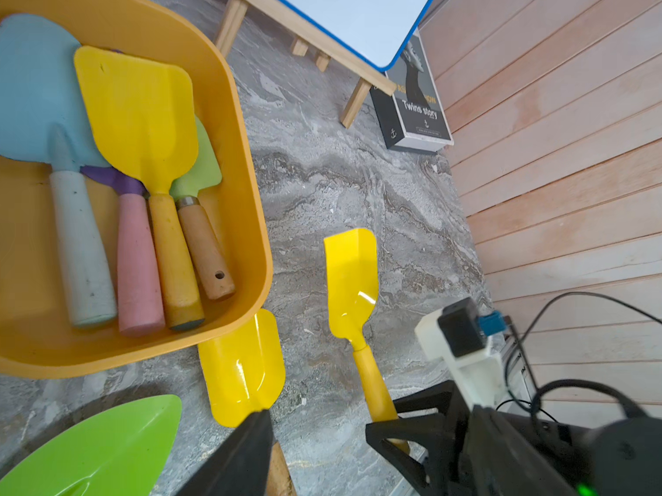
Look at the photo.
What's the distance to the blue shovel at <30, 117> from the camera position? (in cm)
19.6 cm
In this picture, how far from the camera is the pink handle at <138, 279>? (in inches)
8.0 in
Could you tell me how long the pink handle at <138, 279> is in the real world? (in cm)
10.2 cm
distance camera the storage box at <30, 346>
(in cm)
17.7 cm
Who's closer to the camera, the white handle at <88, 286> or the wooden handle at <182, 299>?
the white handle
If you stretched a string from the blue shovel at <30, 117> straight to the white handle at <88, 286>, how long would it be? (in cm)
11.4 cm
